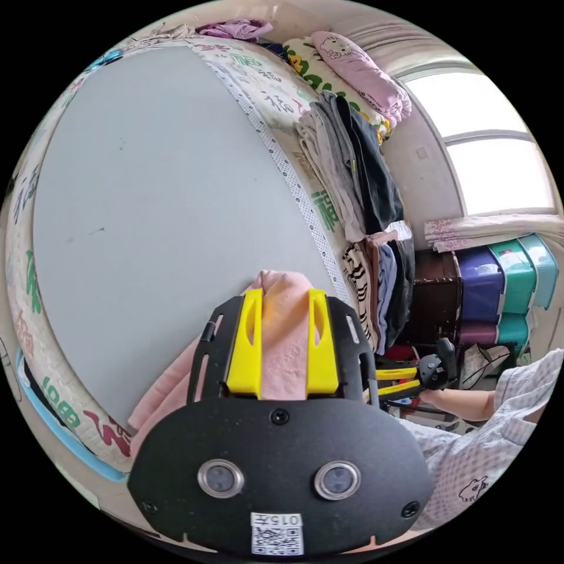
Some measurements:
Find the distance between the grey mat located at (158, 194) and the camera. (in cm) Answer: Depth: 14.5 cm.
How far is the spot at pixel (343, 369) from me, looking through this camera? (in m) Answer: The spot at pixel (343, 369) sits about 0.066 m away.
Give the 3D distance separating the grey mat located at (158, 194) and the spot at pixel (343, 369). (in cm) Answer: About 24.6 cm apart.
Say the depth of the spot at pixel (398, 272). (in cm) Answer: 37.2 cm or so.
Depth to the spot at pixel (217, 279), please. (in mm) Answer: Around 188 mm.
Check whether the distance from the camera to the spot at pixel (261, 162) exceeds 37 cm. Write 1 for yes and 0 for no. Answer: 0
